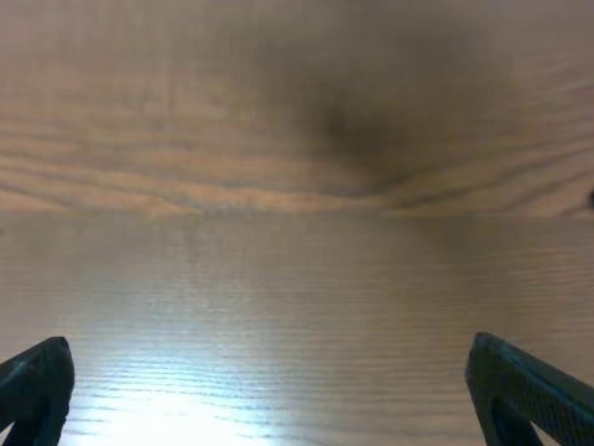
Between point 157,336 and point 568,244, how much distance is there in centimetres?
32.9

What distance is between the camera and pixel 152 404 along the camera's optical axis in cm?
29.3

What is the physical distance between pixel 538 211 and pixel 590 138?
7.7 centimetres

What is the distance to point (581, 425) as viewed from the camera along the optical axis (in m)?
0.07

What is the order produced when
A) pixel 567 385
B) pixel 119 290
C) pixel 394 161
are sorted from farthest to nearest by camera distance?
pixel 394 161 > pixel 119 290 > pixel 567 385

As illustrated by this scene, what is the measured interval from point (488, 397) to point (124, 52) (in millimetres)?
348

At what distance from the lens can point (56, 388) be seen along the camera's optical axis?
0.278 ft

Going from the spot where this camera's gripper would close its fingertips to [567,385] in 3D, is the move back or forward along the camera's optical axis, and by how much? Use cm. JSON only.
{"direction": "back", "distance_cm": 2.3}

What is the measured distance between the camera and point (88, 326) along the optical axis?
0.969ft

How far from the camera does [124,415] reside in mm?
290

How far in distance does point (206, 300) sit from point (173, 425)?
0.10 meters

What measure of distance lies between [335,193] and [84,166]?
0.20 m

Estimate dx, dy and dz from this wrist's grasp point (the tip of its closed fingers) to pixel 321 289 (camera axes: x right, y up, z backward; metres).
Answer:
(0.026, -0.017, -0.218)

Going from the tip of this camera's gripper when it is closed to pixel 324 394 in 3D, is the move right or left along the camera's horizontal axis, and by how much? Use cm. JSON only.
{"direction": "right", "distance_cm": 2.8}

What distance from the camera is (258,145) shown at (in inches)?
12.69

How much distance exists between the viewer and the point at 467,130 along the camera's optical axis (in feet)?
1.11

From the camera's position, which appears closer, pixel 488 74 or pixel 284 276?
pixel 284 276

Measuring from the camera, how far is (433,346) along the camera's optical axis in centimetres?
31.4

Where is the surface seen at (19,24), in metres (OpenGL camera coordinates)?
(-0.235, 0.169, -0.319)

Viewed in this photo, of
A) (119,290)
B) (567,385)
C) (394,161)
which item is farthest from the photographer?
(394,161)

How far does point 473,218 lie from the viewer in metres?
0.33

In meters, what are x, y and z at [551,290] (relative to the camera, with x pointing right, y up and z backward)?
(0.197, -0.052, -0.326)

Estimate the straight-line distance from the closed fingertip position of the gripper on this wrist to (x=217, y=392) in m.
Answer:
0.23

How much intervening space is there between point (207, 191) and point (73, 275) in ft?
0.40

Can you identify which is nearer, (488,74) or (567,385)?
(567,385)

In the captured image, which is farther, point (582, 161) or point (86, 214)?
point (582, 161)

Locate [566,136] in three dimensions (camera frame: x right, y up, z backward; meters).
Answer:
(0.219, 0.070, -0.343)
